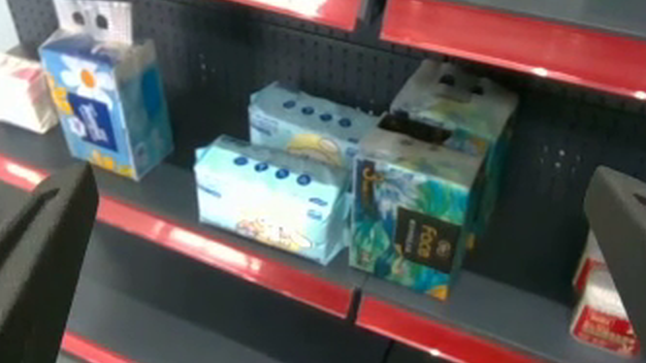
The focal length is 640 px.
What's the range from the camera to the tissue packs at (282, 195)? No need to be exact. 79 cm
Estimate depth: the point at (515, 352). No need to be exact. 74 cm
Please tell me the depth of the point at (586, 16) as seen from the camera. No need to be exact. 50 cm
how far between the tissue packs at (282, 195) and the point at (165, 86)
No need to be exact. 40 cm
